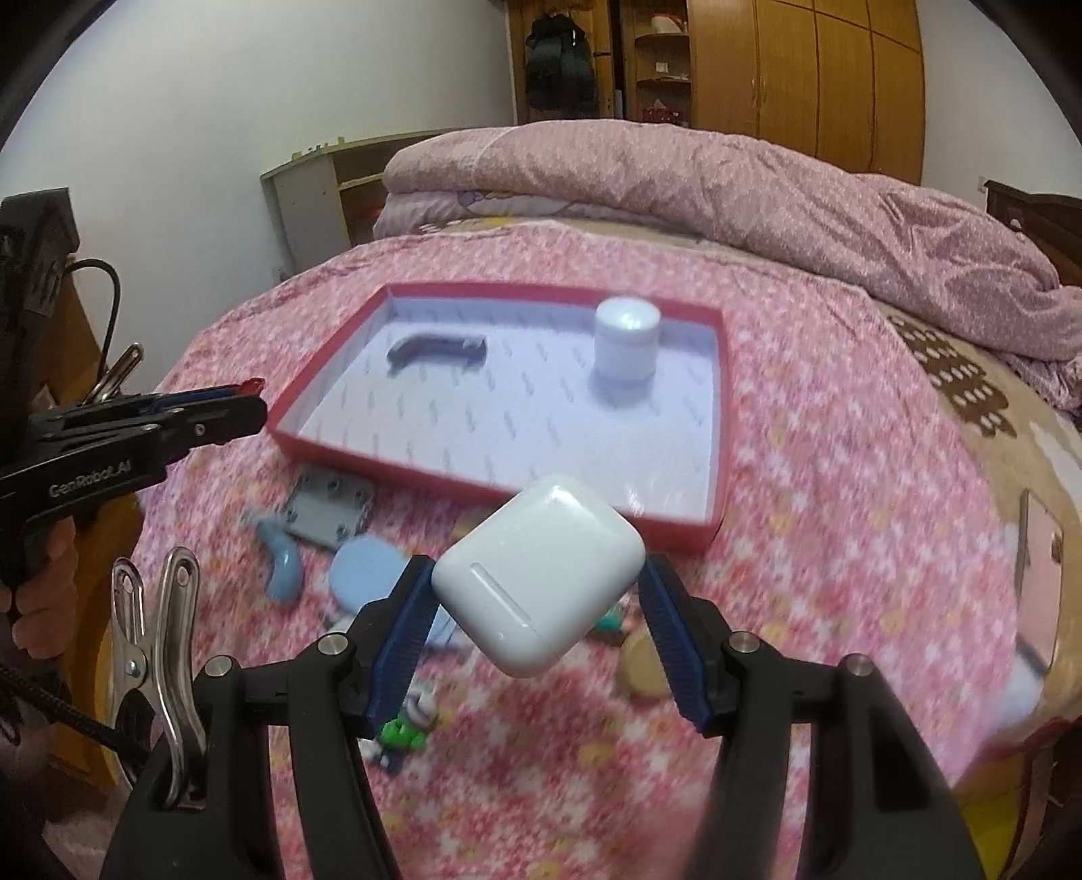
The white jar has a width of 3.9 centimetres.
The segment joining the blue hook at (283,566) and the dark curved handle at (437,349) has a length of 18.8 centimetres.
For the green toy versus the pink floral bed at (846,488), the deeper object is the pink floral bed.
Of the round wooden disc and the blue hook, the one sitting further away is the blue hook.
